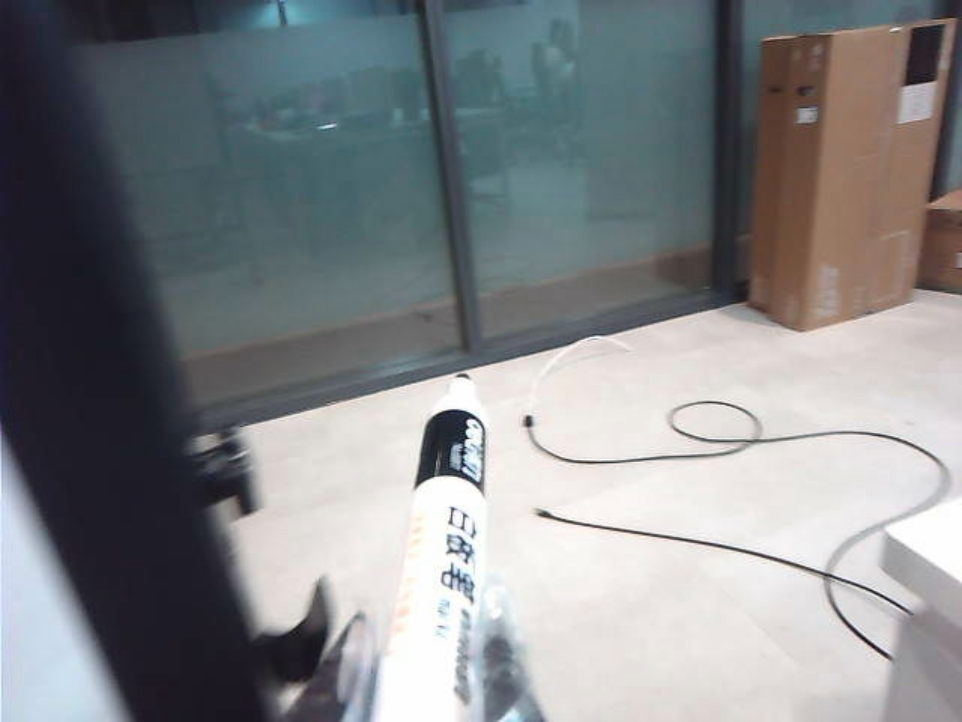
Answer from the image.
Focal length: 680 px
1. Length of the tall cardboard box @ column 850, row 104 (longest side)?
95.1 cm
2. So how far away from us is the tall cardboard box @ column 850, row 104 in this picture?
215.1 cm
